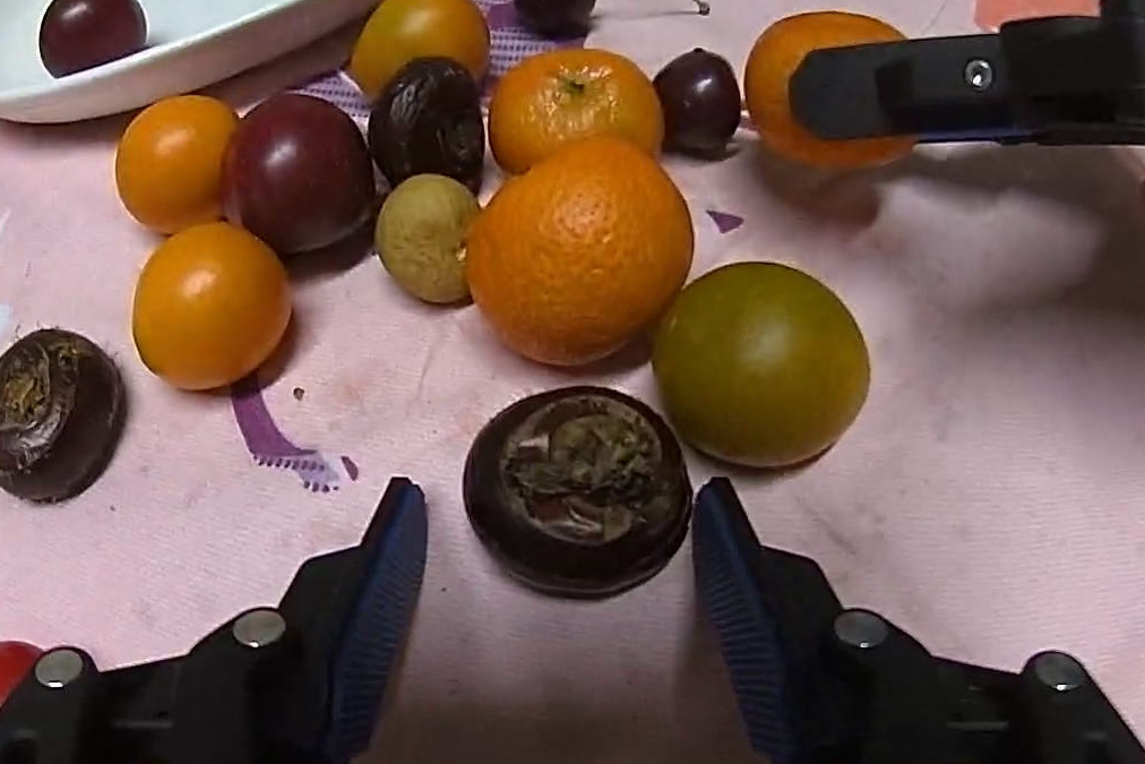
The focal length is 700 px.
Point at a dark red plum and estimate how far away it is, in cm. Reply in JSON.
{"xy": [93, 28], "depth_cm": 18.5}
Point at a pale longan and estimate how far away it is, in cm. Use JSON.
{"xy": [427, 238], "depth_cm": 14.3}
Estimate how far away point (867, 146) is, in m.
0.137
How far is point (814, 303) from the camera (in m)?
0.116
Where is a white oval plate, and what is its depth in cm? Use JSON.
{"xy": [2, 57], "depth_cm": 22.2}
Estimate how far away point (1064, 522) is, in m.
0.114
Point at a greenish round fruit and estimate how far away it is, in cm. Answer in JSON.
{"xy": [760, 365], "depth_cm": 11.1}
